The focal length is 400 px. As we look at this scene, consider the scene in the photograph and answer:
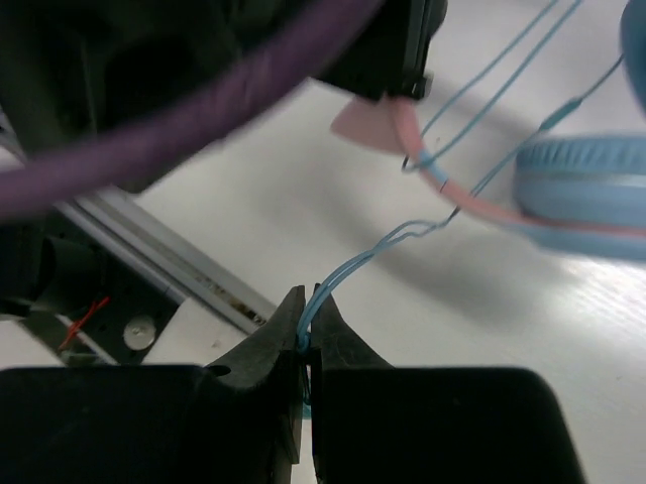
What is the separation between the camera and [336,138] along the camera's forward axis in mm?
351

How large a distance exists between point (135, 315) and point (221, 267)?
0.288 feet

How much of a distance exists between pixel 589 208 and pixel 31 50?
0.634ft

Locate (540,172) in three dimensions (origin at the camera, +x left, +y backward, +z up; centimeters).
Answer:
(-10.0, -18.4, 3.4)

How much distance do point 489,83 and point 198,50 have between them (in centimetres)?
31.9

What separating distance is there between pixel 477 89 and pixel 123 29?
326mm

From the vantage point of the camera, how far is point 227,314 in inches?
13.22

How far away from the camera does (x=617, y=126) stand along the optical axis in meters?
0.300

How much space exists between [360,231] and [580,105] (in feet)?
0.653

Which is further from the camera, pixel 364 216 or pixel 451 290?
pixel 364 216

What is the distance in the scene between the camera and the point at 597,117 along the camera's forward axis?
0.305 meters

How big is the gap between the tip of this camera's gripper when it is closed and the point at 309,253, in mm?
184

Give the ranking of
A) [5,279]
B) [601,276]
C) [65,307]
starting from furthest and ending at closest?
[65,307], [601,276], [5,279]

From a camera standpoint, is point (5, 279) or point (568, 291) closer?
point (5, 279)

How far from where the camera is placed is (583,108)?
0.309 meters

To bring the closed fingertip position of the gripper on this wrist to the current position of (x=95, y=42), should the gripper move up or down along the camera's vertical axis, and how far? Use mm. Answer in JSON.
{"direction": "up", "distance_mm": 54}

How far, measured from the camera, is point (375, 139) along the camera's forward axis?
0.769 feet

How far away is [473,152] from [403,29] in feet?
0.666

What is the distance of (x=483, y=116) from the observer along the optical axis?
1.070 feet

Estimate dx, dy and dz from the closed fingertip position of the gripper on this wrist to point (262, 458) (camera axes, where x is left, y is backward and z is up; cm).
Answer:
(0.4, 9.0, -1.3)

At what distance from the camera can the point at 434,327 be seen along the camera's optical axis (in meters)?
0.297

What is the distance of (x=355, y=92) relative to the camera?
0.172m

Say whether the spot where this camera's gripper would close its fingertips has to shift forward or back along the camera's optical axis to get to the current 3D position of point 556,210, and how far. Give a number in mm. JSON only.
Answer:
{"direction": "forward", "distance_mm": 30}

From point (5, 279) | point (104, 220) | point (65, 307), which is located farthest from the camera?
point (104, 220)

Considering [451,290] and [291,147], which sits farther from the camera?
[291,147]

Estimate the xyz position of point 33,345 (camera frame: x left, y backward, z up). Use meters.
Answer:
(0.277, -0.374, -0.095)

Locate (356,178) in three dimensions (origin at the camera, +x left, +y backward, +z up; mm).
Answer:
(-27, -338, 56)
